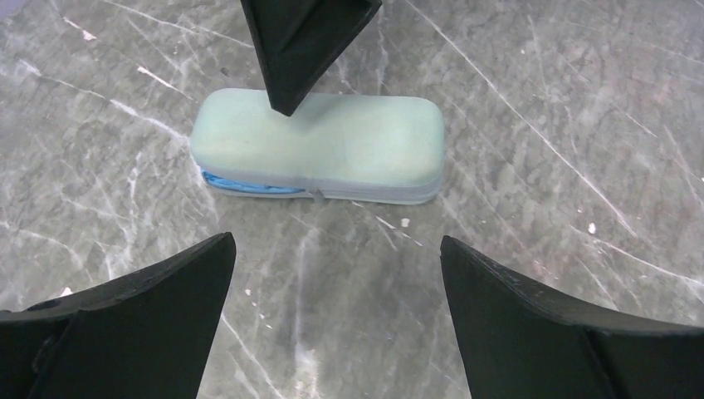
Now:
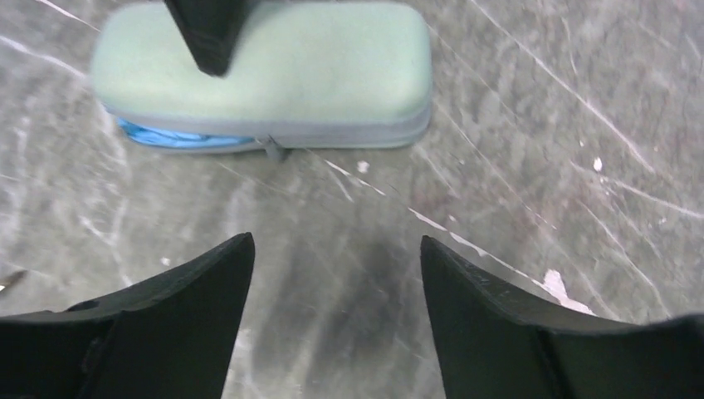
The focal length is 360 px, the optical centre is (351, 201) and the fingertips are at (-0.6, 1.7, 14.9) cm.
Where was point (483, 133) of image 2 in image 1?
[501, 199]
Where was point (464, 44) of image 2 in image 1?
[486, 124]
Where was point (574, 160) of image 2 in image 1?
[573, 224]
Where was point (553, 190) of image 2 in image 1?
[556, 248]
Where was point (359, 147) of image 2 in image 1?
[389, 203]
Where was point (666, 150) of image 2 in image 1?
[646, 219]
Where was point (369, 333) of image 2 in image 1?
[409, 357]
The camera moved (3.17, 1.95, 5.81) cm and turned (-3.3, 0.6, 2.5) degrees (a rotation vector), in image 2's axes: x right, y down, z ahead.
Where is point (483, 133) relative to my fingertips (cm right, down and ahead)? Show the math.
Match in image 1: (501, 199)
Lens distortion: small
With the camera's turn undone = (501, 199) rotated by (3.3, -0.6, -2.5) degrees = (496, 172)
Disparity in y = 172 - 133 = 39 px
Pixels from centre = 172 - 201 = -29 px
Depth = (focal length * move down - pixels from centre * move ahead) / disparity = (360 * 1.95 - (-29) * 5.81) / 39 = (702 - (-168.49)) / 39 = 870.49 / 39 = 22.3 cm
Right of the camera: about 8.3 cm
Down from the camera: about -4.3 cm
Offset = (right, down, depth) - fingertips = (8.3, -4.3, 22.3) - (-0.6, 1.7, 14.9) = (8.9, -6.0, 7.4) cm
Between the fingers? no
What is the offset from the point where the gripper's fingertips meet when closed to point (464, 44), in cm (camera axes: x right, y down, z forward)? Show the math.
Match in image 1: (486, 124)
Lens distortion: small
With the camera's turn undone = (486, 124) rotated by (3.3, -0.6, -2.5) degrees = (480, 97)
Disparity in y = 97 - 44 = 53 px
Pixels from centre = 97 - 201 = -104 px
Depth = (focal length * move down - pixels from centre * move ahead) / disparity = (360 * 1.95 - (-104) * 5.81) / 53 = (702 - (-604.24)) / 53 = 1306.24 / 53 = 24.6 cm
Right of the camera: about 7.9 cm
Down from the camera: about -10.9 cm
Offset = (right, down, depth) - fingertips = (7.9, -10.9, 24.6) - (-0.6, 1.7, 14.9) = (8.5, -12.6, 9.7) cm
Between the fingers? no
